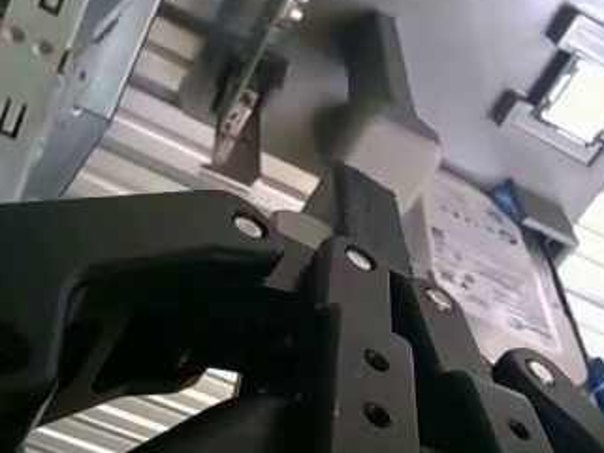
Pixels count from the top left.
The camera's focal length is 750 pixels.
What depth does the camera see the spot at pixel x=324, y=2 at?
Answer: 0.339 metres
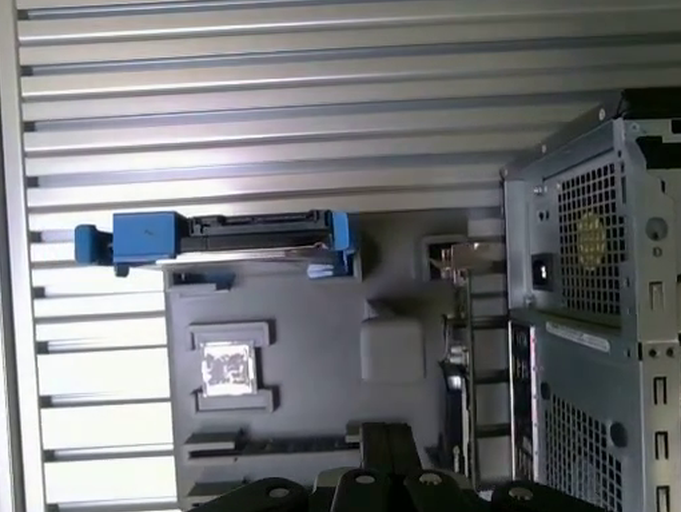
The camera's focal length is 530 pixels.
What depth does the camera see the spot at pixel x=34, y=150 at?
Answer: 0.384 metres
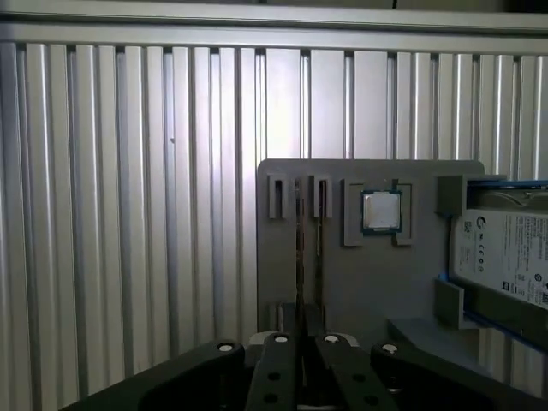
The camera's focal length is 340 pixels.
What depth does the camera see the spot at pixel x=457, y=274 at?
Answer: 0.286 metres
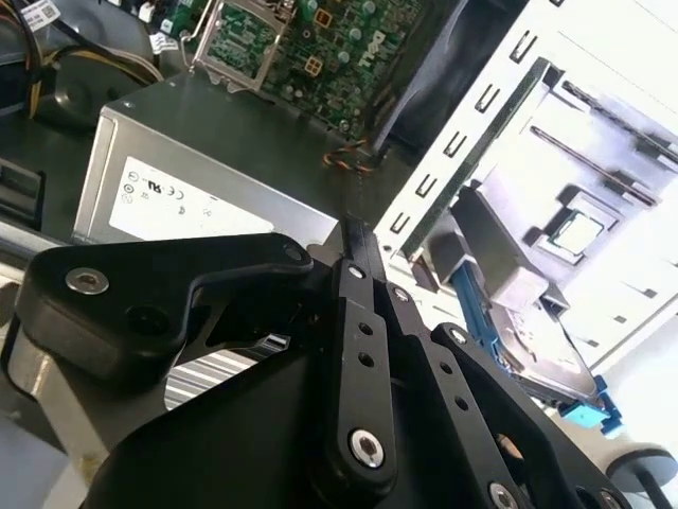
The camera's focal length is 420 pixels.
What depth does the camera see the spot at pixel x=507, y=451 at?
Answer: 0.087 metres
